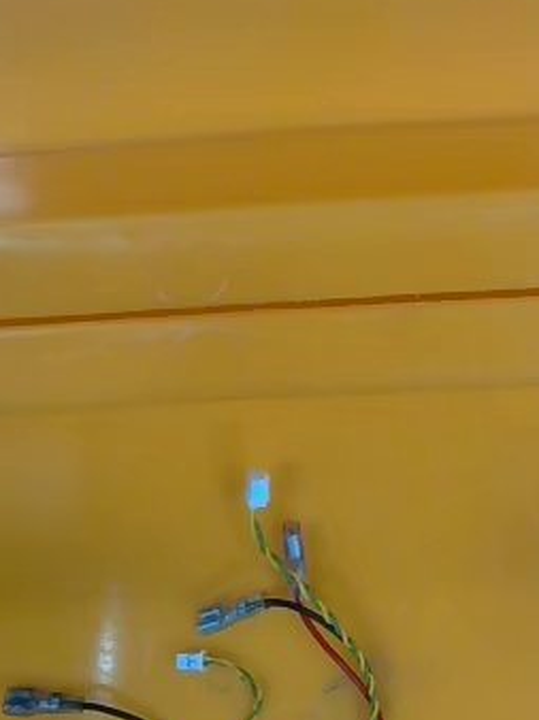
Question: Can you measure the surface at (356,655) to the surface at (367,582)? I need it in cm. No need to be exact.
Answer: 2 centimeters

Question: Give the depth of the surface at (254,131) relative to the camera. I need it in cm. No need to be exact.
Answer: 19 centimeters

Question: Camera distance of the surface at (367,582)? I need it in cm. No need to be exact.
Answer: 22 centimeters

